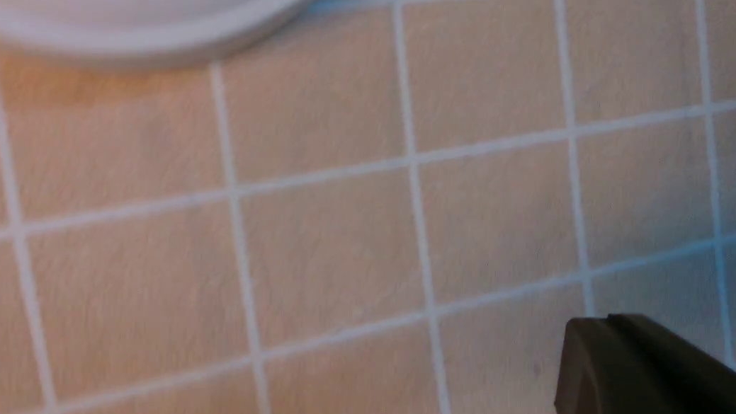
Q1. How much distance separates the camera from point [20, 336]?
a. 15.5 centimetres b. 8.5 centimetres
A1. a.

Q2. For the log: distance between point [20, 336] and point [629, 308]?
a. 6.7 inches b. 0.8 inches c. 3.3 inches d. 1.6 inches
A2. a.

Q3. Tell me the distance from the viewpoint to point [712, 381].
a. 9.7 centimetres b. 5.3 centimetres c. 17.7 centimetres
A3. a.

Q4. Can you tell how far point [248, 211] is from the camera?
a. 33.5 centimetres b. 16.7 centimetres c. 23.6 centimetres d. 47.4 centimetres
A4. b.

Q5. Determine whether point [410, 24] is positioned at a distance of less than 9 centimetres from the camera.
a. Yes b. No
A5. b.

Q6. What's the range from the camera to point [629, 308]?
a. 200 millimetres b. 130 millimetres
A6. a.

